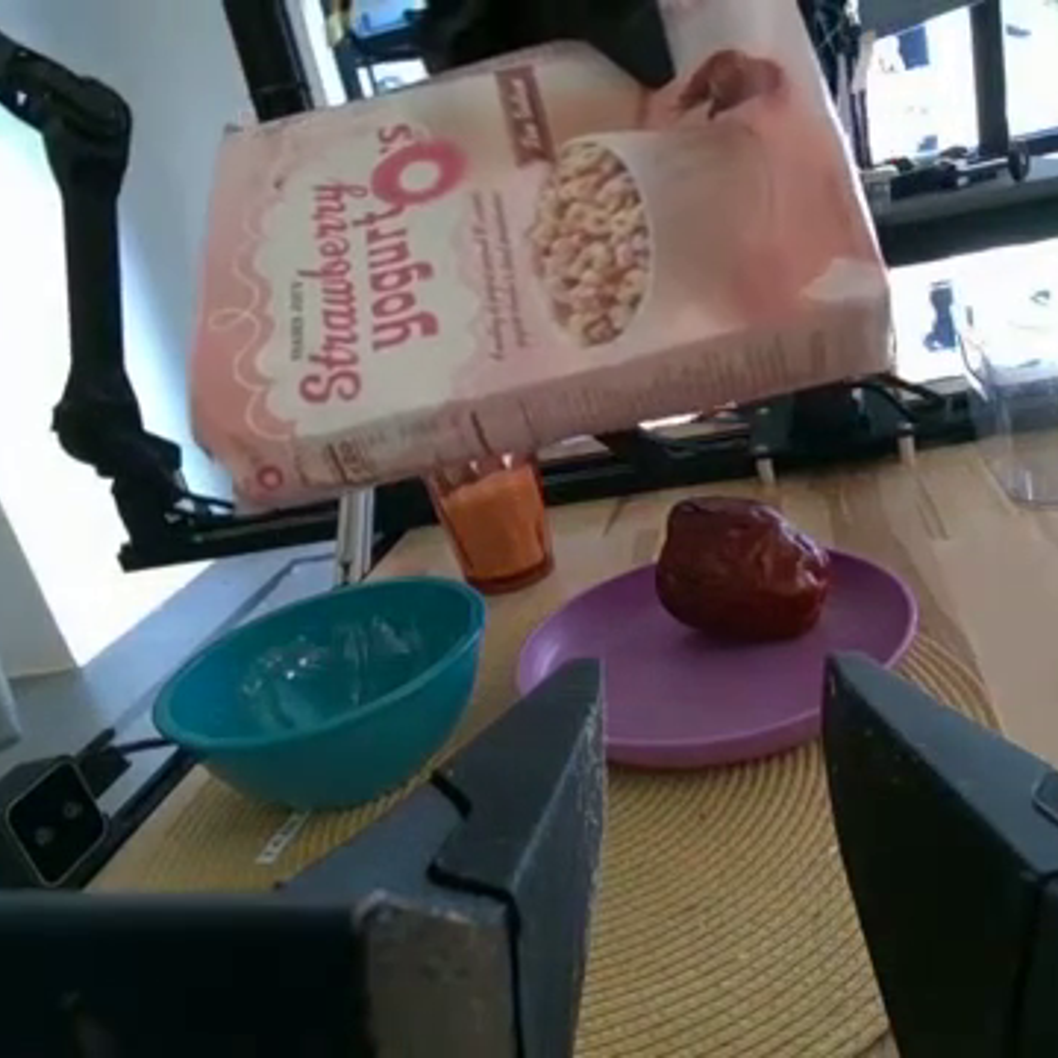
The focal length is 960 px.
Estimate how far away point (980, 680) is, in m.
0.436
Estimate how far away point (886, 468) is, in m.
0.720
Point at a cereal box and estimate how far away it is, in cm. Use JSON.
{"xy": [548, 251], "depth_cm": 38.5}
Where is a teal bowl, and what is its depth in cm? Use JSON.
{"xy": [321, 686], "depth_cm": 49.3}
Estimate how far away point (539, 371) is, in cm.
35.6
